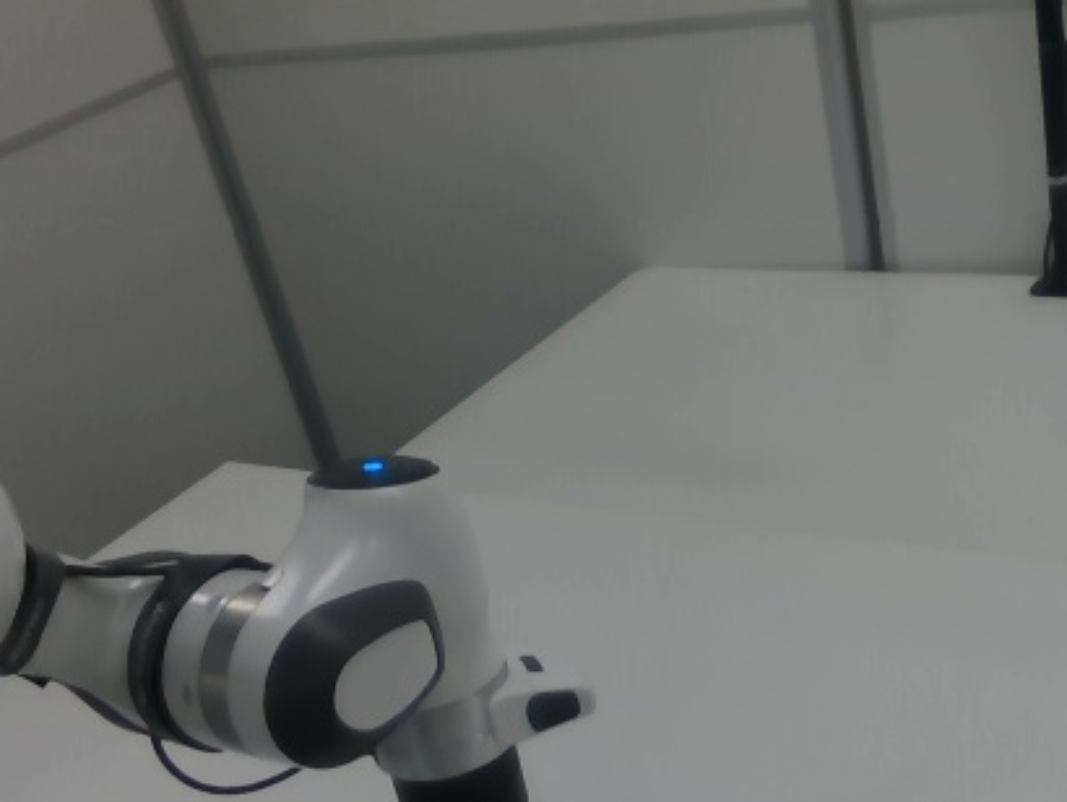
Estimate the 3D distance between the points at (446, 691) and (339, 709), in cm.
9.7
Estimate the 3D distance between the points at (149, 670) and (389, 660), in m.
0.122
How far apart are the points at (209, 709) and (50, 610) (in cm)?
8.9
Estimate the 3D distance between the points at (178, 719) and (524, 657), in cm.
20.5
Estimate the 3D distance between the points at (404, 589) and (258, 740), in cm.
10.6
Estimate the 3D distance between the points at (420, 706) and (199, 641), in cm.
13.0
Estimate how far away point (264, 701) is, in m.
0.765
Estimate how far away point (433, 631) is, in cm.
83.7
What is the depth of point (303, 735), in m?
0.776
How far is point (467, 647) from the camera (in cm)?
87.4
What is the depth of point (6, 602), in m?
0.620
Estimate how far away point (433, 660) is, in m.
0.829
